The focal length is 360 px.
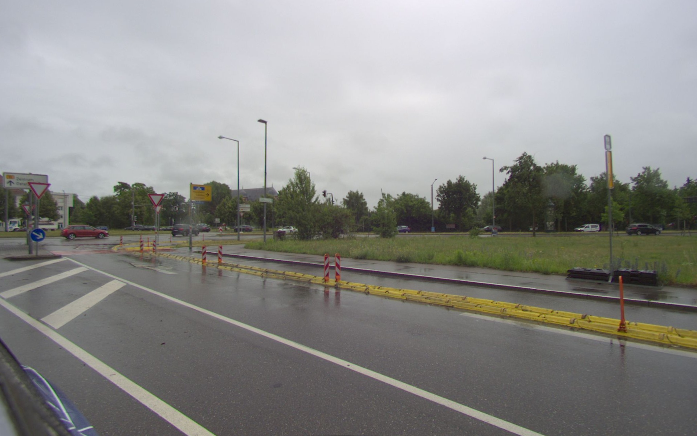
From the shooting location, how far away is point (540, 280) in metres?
10.6

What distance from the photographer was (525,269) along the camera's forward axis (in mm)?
10631

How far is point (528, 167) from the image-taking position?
44.5 m

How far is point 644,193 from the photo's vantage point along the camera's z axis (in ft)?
234

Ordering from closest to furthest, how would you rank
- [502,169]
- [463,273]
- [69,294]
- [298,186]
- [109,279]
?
[69,294], [109,279], [463,273], [298,186], [502,169]

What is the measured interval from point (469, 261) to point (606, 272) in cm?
405

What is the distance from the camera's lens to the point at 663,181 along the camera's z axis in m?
70.8

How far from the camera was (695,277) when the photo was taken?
29.3ft

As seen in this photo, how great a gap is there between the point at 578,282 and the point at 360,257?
8048mm

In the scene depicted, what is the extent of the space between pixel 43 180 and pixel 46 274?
1090 centimetres

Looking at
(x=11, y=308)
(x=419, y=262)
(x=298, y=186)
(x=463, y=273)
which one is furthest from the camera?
(x=298, y=186)

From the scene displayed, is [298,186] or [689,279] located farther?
[298,186]

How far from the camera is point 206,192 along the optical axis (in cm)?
2588

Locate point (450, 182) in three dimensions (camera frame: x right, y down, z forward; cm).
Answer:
(2076, -633, 6980)

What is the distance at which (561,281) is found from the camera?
935 centimetres

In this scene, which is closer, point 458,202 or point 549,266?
point 549,266

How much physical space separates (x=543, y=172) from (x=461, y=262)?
129 feet

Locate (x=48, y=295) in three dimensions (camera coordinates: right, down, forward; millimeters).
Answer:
(-6415, 1676, 7888)

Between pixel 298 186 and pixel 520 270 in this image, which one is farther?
pixel 298 186

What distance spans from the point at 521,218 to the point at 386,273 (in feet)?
242

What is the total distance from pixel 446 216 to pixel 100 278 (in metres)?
68.4

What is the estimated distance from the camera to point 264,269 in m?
13.8

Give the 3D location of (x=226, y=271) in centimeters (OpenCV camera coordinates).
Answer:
(-401, 182, 1249)
